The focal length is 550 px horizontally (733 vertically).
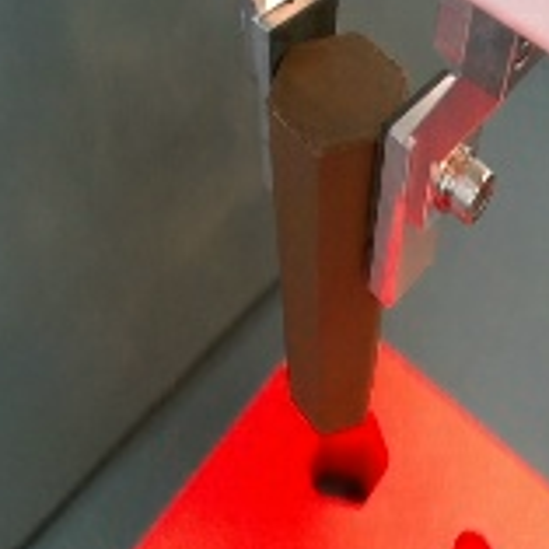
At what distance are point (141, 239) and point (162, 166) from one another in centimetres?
3.1

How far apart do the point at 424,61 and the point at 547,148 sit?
3.93 inches

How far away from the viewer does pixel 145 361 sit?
0.282m

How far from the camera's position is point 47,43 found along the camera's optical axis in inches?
10.31

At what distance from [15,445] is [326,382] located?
6.44 inches

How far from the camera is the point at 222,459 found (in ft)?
0.721

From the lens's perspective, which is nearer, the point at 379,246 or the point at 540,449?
the point at 379,246

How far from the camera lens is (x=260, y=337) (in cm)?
31.0

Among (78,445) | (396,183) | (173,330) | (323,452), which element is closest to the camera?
(396,183)

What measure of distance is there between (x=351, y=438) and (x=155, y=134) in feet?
0.496

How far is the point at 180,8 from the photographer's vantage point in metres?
0.295

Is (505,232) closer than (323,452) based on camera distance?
No

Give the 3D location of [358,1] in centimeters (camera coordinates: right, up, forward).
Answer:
(5.4, 12.9, 35.3)

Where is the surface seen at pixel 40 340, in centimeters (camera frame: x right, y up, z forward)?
(-10.8, -2.3, 25.7)

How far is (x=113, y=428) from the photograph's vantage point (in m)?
0.273

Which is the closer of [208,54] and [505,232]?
[208,54]

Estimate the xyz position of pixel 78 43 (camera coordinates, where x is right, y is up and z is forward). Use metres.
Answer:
(-0.092, 0.081, 0.269)

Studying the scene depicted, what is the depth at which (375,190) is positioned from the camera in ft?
0.389

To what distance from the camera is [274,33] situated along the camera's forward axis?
0.125 m

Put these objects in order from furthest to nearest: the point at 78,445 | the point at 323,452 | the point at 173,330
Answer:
the point at 173,330, the point at 78,445, the point at 323,452

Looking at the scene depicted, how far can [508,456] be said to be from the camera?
216 millimetres

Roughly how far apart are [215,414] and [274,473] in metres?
0.077

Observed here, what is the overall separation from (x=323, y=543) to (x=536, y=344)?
0.172m
